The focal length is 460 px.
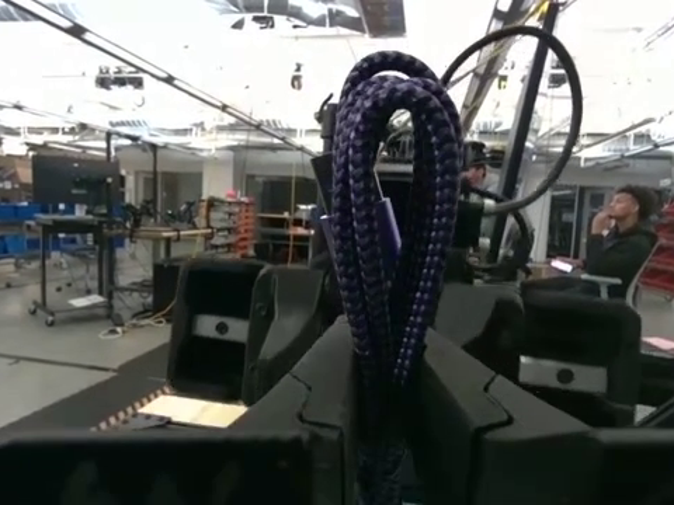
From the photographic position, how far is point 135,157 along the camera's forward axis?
217.02 inches

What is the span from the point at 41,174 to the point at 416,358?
5.242 meters

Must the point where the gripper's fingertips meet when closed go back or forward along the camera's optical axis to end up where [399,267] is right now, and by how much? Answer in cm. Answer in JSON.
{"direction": "back", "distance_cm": 2.6}

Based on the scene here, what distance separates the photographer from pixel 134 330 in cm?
428.5

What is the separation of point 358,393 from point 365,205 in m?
0.035

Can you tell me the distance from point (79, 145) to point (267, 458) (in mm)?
6375

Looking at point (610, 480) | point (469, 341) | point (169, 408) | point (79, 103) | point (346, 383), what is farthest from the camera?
point (79, 103)

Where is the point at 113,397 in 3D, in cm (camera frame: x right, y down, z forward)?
(-145.5, 94.4, 292.9)

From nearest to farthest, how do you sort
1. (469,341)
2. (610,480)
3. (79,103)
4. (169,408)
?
(610,480), (469,341), (169,408), (79,103)

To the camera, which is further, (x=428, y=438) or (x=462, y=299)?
(x=462, y=299)

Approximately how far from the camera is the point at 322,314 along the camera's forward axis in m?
0.152

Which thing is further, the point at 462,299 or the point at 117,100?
the point at 117,100

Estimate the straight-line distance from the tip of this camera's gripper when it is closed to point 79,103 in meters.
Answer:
6.295

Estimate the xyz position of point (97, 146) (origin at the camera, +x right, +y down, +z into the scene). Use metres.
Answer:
(-2.905, -1.286, 5.491)

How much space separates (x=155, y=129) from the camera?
554.6 centimetres

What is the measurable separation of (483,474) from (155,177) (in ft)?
19.277

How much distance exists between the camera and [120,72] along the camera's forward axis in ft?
17.362

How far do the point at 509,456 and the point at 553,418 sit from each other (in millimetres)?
12

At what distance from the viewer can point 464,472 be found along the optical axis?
0.066 meters

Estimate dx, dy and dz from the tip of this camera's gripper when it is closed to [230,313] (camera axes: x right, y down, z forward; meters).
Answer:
(-0.053, 0.005, 0.075)

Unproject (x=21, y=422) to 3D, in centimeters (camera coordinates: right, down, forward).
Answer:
(-180.8, 97.8, 257.4)

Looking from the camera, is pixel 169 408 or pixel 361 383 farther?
pixel 169 408

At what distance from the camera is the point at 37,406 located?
2.764 meters

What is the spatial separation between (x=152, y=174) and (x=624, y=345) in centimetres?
589.6

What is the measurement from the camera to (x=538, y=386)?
0.166 meters

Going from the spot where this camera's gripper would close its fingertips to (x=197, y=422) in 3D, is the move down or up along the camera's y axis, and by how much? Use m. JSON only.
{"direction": "down", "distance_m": 0.229}

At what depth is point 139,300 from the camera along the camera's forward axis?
5028mm
